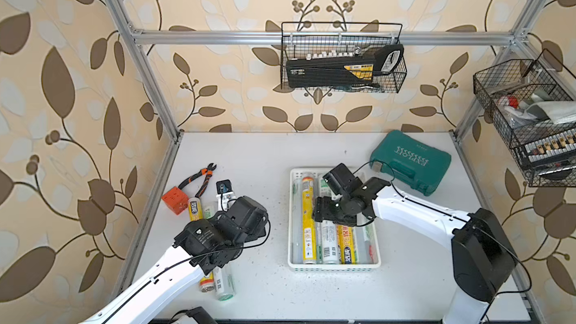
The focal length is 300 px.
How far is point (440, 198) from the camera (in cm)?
104.0
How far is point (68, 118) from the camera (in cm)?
70.6
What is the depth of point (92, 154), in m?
0.788
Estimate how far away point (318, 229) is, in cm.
89.9
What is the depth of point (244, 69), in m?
1.039
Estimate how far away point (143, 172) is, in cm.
101.6
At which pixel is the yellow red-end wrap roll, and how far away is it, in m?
(207, 283), 0.825 m
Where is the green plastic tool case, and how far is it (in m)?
(398, 153), 1.096 m
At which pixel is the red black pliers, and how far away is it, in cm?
(208, 171), 109.1 cm
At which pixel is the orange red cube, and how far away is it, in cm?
(174, 199), 96.9 cm
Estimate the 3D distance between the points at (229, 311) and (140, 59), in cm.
83.1
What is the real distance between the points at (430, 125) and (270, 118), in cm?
65.9
